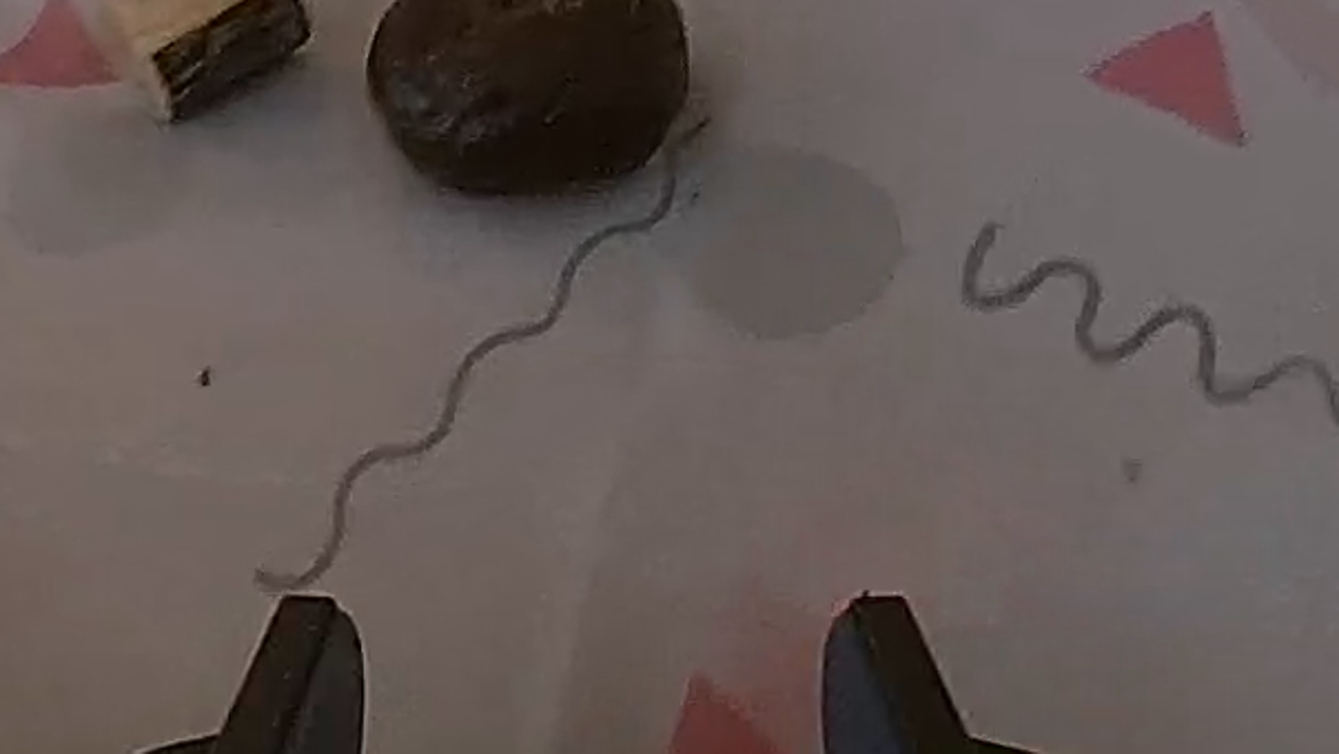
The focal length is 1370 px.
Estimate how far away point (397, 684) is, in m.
0.143
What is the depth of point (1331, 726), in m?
0.125
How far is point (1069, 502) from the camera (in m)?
0.148
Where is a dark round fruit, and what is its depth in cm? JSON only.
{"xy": [537, 65], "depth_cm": 17.6}
